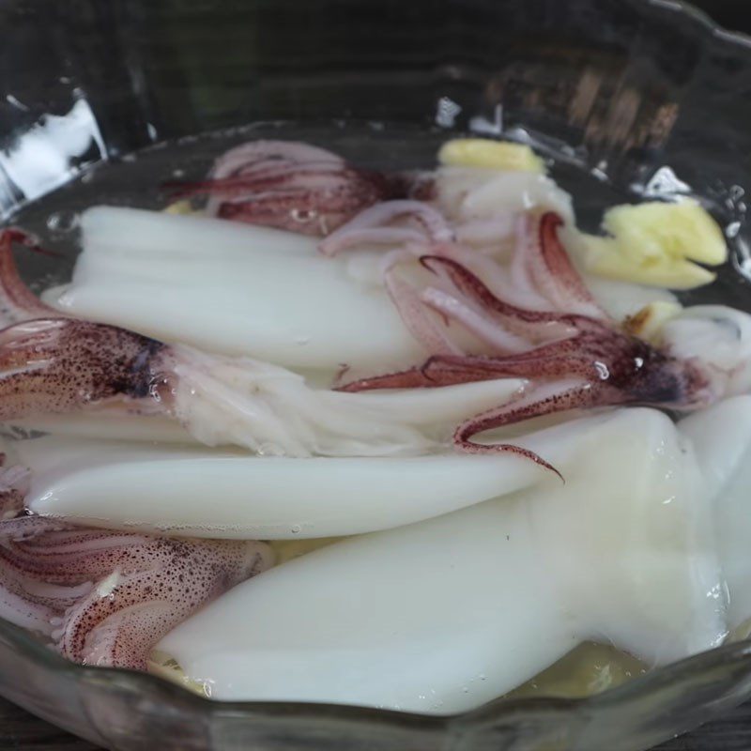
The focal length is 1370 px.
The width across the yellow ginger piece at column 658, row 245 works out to 23 millimetres.
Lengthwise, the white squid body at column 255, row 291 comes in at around 151 millimetres.
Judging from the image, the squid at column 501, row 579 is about 123 millimetres long.
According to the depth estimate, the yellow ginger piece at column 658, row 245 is 372 millimetres from the camera.
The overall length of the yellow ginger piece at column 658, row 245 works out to 38 millimetres.
